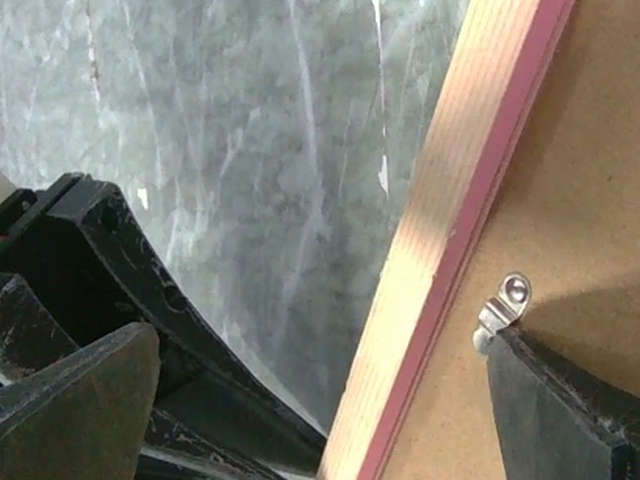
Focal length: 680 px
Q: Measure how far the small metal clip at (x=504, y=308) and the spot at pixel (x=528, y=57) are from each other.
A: The direct distance between the small metal clip at (x=504, y=308) and the spot at pixel (x=528, y=57) works out to 5.5 cm.
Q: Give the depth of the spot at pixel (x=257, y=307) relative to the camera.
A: From where the picture was taken, the spot at pixel (x=257, y=307) is about 26.5 cm away.
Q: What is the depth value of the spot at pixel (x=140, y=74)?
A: The distance from the camera to the spot at pixel (x=140, y=74) comes out to 31.4 cm.
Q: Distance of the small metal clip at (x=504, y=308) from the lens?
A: Relative to the camera, the small metal clip at (x=504, y=308) sits at a depth of 15.0 cm.
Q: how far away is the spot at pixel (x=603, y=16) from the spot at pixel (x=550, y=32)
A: As the crow flies, the spot at pixel (x=550, y=32) to the spot at pixel (x=603, y=16) is 1.0 cm.
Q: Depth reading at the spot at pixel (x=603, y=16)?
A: From the viewpoint of this photo, the spot at pixel (x=603, y=16) is 11.9 cm away.
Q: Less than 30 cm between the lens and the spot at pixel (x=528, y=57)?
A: yes
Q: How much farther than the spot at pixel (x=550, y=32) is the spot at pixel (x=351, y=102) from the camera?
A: Subtracting the depth of the spot at pixel (x=550, y=32) from that of the spot at pixel (x=351, y=102) gives 7.1 cm.
